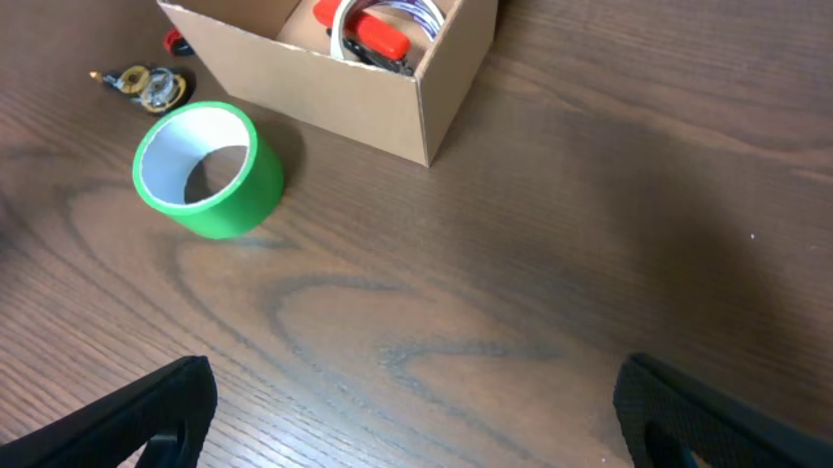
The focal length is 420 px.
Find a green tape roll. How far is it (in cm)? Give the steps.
Position in the image: (203, 128)
Opposite edges: (165, 116), (247, 230)
Span in pixels = sqrt((247 - 165)^2 + (230 - 116)^2) = 140 px
Actual span ≈ 9.9 cm
Distance from the camera = focal length * actual span / span in pixels = 420 * 9.9 / 140 = 29.7 cm
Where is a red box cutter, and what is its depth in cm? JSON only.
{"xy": [380, 37], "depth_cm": 31.7}
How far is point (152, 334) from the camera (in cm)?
29.6
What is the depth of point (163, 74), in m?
0.36
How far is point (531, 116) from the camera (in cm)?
33.0
